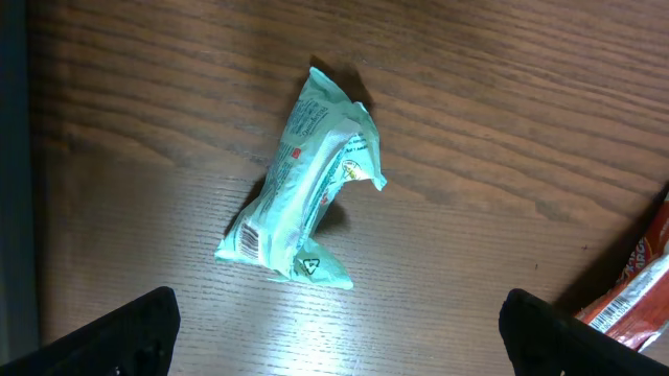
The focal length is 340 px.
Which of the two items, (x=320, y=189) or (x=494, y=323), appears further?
(x=494, y=323)

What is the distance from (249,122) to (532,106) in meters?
0.180

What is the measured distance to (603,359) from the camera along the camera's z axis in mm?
60

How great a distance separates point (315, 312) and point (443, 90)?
17.1cm

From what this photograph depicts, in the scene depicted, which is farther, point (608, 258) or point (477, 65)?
point (608, 258)

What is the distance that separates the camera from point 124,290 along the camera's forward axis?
22.1cm

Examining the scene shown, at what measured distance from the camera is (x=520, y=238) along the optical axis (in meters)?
0.239

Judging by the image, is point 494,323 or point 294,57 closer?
point 294,57

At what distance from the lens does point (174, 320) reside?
0.328 feet

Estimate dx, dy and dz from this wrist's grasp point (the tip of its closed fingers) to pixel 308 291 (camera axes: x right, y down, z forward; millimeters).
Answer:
(-19, 37, 138)

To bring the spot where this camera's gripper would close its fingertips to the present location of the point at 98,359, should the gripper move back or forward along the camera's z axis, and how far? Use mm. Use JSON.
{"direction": "back", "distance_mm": 27}

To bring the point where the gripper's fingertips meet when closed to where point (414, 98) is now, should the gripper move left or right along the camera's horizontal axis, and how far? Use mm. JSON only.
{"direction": "right", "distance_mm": 49}

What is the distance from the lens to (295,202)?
0.558 feet

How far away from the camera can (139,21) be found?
0.612 ft

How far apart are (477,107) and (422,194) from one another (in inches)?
2.58

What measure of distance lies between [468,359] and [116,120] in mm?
294

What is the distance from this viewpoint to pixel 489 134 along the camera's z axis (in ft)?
0.721

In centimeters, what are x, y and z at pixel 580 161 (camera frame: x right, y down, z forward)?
(16.6, -1.9, 23.0)

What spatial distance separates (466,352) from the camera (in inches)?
10.12

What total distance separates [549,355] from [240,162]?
179 millimetres

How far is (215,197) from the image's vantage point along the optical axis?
0.697 feet

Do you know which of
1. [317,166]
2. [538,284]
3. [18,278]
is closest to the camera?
[317,166]

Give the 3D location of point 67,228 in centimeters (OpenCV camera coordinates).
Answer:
(-16.8, 2.5, 20.8)

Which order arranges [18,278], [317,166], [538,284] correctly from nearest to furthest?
[317,166]
[18,278]
[538,284]

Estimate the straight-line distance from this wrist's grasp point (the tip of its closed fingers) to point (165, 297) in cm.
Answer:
4.8

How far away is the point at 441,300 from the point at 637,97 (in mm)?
189

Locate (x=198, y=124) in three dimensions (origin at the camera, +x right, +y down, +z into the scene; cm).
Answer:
(-8.3, -3.8, 20.2)
